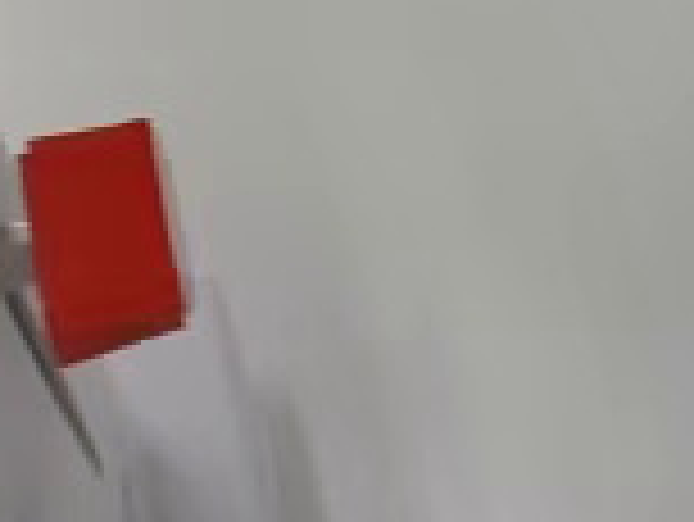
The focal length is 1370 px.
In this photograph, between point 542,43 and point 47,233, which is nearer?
point 47,233

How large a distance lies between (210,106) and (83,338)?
0.267 m

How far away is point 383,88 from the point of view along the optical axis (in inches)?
17.59

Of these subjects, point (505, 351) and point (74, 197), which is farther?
point (505, 351)

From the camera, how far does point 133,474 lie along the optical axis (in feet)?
1.048

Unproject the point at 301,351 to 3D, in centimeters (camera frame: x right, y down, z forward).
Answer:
(-1.3, 2.6, 39.8)

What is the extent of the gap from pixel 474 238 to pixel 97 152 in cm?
23.1

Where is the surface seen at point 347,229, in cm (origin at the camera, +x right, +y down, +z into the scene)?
(0.0, -1.0, 41.9)

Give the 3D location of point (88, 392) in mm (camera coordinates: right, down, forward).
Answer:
(-50, 25, 266)

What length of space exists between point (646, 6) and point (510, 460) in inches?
6.68

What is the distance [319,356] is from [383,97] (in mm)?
95

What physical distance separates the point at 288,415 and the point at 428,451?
1.58 inches

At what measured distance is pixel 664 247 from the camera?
0.410 meters

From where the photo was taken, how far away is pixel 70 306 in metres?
0.186

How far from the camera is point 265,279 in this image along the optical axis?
411 mm

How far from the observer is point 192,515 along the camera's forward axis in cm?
32.9

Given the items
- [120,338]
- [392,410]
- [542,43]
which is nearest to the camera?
[120,338]

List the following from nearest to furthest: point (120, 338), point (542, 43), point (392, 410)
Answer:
point (120, 338) → point (392, 410) → point (542, 43)

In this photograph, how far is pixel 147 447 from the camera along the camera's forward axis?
33.7 cm

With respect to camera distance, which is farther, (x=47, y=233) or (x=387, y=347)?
(x=387, y=347)

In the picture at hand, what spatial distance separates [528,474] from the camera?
377 millimetres

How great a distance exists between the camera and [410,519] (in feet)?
1.219

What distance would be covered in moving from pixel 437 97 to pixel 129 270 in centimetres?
26.7
